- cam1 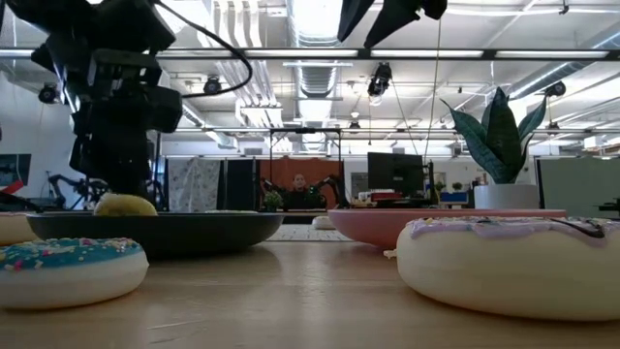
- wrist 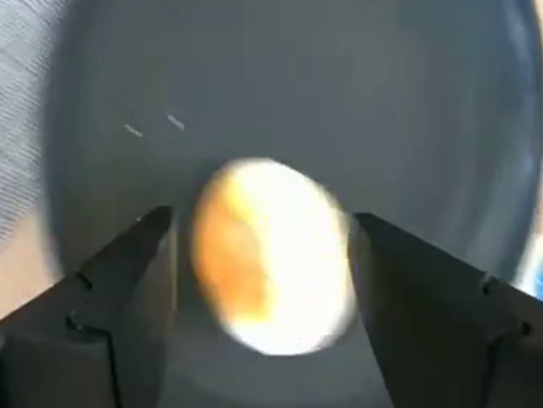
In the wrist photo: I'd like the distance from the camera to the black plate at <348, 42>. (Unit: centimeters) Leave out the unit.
18.2
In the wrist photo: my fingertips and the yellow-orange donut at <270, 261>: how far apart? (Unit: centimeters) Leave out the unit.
3.1
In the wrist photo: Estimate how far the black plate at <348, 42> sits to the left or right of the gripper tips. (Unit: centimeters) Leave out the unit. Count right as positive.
3.4
